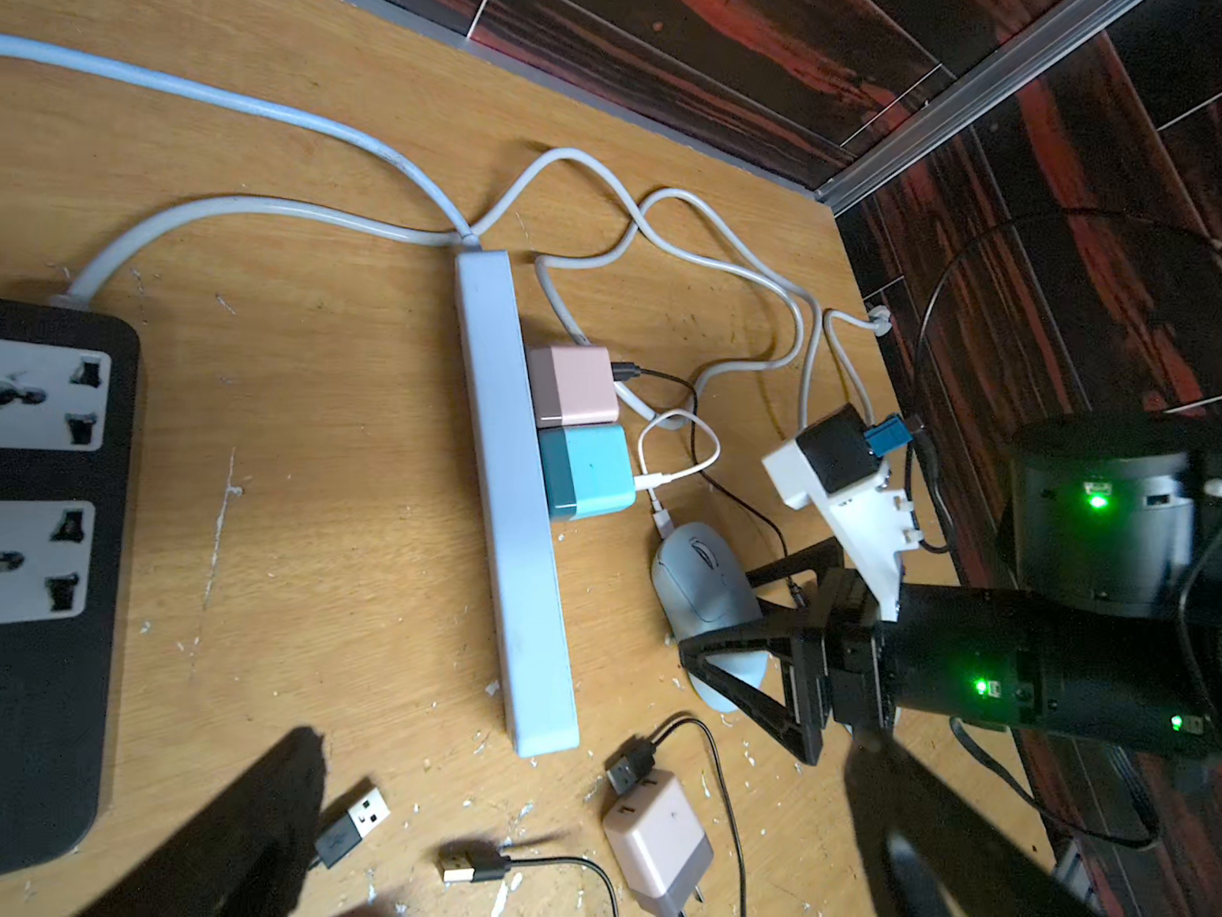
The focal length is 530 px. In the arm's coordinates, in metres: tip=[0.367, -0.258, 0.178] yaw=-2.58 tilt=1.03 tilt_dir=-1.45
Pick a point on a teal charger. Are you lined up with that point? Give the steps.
Teal charger: at (589, 471)
Going straight down, the gripper lands at: (342, 723)
Gap right in the image ≈ 0.080 m
Gap up in the image ≈ 0.101 m
Image right, in the arm's axes = (cos(yaw), sin(yaw)) = (cos(-2.58), sin(-2.58)) = (-0.846, -0.533)
Image up, in the arm's axes = (-sin(yaw), cos(yaw)) = (0.533, -0.846)
Move = gap right × image right + gap up × image up = 0.080 × (-0.846, -0.533) + 0.101 × (0.533, -0.846) = (-0.014, -0.128) m
New position = tip + move = (0.367, -0.258) + (-0.014, -0.128) = (0.353, -0.386) m
Distance to move = √((-0.014)² + (-0.128)²) = 0.129 m
Lined up (within 0.02 m)? 0.129 ≥ 0.02, so no
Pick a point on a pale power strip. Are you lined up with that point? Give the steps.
Pale power strip: at (517, 503)
Going straight down, the gripper lands at: (342, 723)
Gap right in the image ≈ 0.049 m
Gap up in the image ≈ 0.084 m
Image right, in the arm's axes = (cos(yaw), sin(yaw)) = (cos(-2.58), sin(-2.58)) = (-0.846, -0.533)
Image up, in the arm's axes = (-sin(yaw), cos(yaw)) = (0.533, -0.846)
Move = gap right × image right + gap up × image up = 0.049 × (-0.846, -0.533) + 0.084 × (0.533, -0.846) = (0.003, -0.097) m
New position = tip + move = (0.367, -0.258) + (0.003, -0.097) = (0.370, -0.355) m
Distance to move = √(0.003² + (-0.097)²) = 0.097 m
Lined up (within 0.02 m)? 0.097 ≥ 0.02, so no
